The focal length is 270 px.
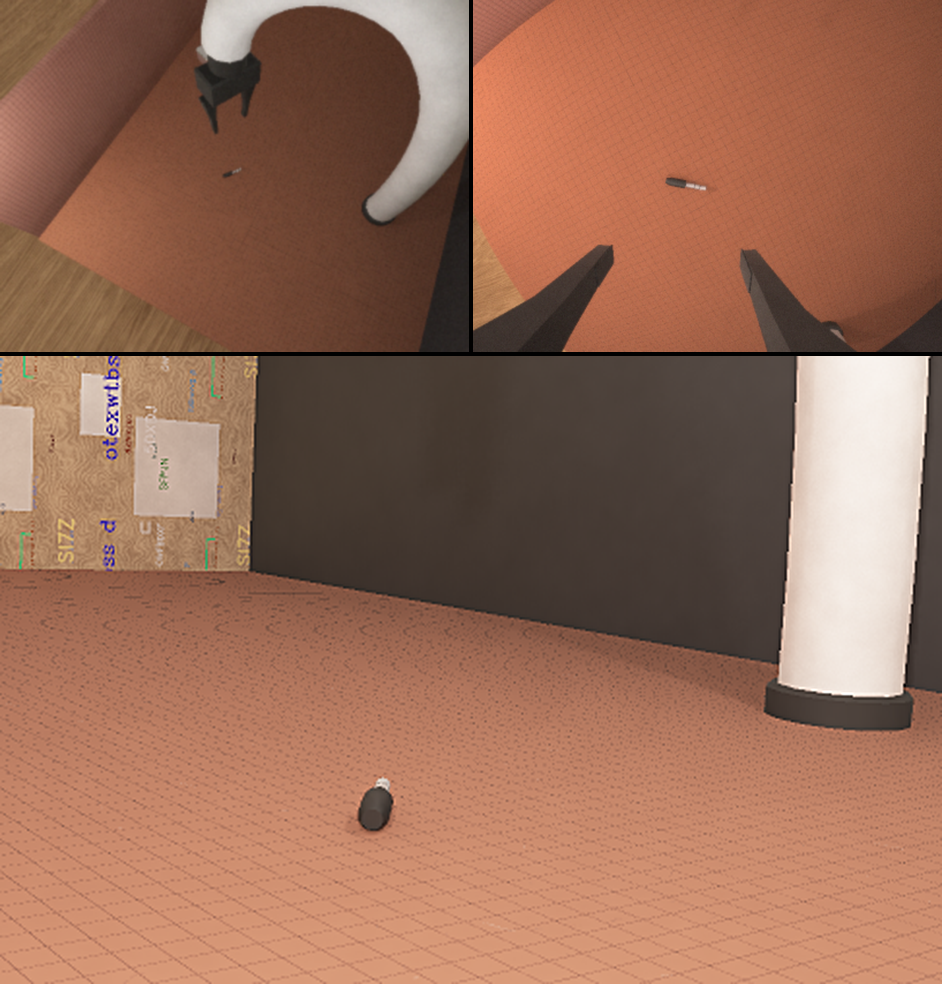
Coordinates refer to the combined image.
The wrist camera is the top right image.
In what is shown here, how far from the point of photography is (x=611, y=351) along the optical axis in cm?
43.0

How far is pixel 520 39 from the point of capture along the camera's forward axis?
1.090 feet

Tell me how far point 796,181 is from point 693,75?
0.218 metres

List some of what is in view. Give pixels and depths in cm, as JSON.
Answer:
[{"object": "plug", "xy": [683, 184], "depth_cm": 37.1}]

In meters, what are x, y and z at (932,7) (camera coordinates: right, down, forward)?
(0.495, -0.352, 0.351)

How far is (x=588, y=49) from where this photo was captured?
1.130 ft

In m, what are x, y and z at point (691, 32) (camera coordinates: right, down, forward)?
(-0.022, -0.206, 0.349)

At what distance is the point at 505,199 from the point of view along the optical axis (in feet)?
1.225

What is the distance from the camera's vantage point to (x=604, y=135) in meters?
0.367

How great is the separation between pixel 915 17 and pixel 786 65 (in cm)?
33.3

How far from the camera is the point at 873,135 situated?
38.7 centimetres

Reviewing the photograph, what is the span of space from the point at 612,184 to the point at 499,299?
70.18 inches

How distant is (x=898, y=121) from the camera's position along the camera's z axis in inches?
15.18

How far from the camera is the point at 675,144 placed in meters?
0.374

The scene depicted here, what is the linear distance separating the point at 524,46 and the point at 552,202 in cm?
26.6
